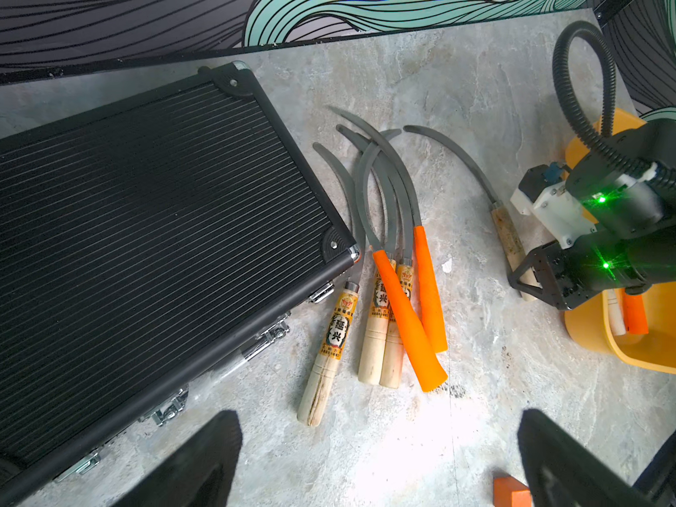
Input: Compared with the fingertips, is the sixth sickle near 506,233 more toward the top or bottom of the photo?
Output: top
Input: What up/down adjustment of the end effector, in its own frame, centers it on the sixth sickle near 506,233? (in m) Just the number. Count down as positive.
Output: +0.063
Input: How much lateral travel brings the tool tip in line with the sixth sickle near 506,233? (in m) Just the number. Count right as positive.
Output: +0.180
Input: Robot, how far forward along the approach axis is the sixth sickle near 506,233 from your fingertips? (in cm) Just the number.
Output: 30.7
